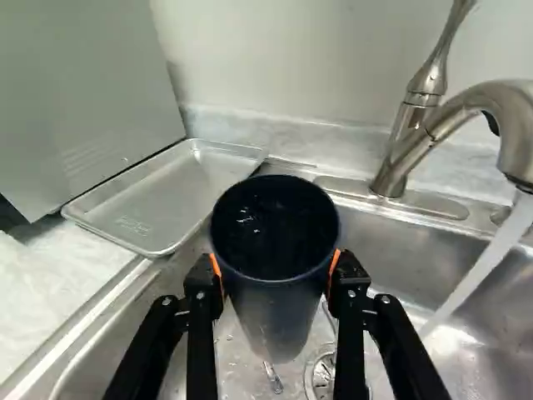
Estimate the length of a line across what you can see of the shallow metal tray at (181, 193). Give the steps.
Physical span ≈ 33.6 cm
Edges: (102, 236), (264, 150)
Span in pixels = √((264 − 102)² + (236 − 150)²) = 183 px
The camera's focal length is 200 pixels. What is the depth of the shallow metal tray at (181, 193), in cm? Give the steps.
Depth = focal length × physical span / span in pixels = 200 × 33.6 / 183 = 36.7 cm
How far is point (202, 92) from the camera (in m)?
0.498
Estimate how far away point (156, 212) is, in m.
0.345
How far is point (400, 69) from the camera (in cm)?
33.5
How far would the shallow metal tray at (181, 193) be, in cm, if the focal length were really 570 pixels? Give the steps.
Depth = focal length × physical span / span in pixels = 570 × 33.6 / 183 = 104.7 cm
